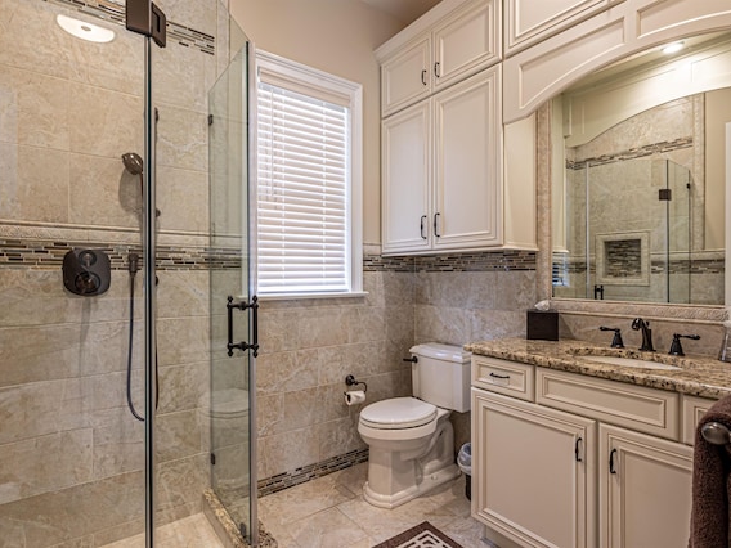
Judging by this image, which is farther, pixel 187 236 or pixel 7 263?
pixel 187 236

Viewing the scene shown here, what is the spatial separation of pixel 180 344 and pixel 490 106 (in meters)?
1.97

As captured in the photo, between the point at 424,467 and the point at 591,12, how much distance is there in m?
2.43

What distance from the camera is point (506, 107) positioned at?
6.95 ft

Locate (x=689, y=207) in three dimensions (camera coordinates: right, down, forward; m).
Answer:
(1.40, -0.29, 1.86)

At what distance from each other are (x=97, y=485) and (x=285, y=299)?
1226 mm

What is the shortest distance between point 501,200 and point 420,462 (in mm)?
1565

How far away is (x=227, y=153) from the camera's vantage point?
1.99 m

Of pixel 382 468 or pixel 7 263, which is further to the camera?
pixel 382 468

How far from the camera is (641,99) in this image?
2.00 meters

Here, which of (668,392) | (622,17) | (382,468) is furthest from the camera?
(382,468)

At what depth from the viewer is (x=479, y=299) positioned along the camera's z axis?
2.62m

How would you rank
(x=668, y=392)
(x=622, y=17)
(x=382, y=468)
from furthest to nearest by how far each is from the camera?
1. (x=382, y=468)
2. (x=622, y=17)
3. (x=668, y=392)

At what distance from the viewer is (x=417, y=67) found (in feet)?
8.43

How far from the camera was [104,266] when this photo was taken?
1754 millimetres

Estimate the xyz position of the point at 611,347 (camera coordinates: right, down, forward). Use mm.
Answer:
(1135, 342, 1966)

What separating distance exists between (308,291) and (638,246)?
1.75 metres

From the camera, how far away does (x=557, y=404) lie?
169 cm

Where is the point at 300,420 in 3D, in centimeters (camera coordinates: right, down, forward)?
(-39, 88, 247)

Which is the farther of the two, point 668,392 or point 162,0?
point 162,0

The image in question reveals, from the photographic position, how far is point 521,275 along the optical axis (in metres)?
2.41

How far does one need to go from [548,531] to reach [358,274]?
1654 mm

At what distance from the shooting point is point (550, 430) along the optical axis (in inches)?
67.4
